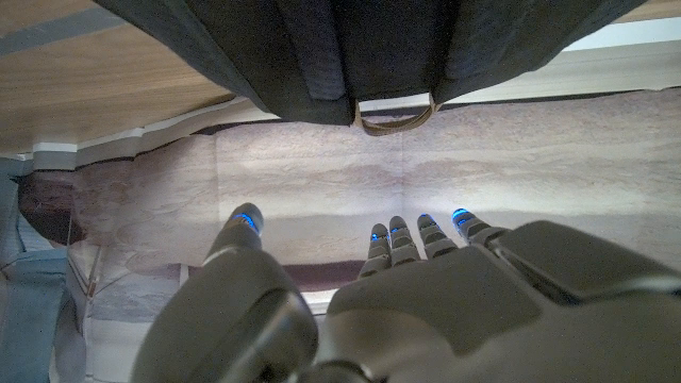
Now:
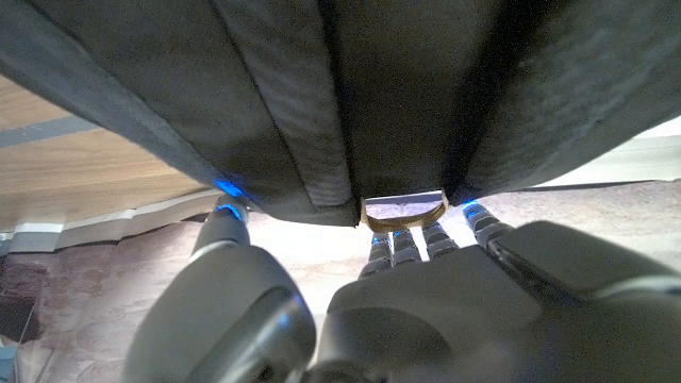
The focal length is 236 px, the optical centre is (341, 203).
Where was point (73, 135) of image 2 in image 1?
[76, 39]
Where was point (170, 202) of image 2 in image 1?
[176, 119]
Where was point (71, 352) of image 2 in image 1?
[116, 246]
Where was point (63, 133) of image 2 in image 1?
[67, 35]
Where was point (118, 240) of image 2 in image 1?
[133, 157]
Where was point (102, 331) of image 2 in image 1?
[138, 229]
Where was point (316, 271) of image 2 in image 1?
[317, 179]
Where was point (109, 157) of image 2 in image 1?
[113, 66]
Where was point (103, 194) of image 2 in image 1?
[112, 109]
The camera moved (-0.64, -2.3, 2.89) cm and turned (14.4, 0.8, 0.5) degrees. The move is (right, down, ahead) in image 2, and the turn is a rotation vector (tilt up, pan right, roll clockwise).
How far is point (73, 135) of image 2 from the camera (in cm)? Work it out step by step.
Match in image 1: (76, 39)
Lens distortion: small, but non-square pixels can throw off triangulation
Depth by eye ≈ 21.3 cm
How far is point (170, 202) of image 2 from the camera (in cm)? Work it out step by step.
Match in image 1: (176, 119)
Lens distortion: small, but non-square pixels can throw off triangulation
Depth by eye ≈ 36.8 cm
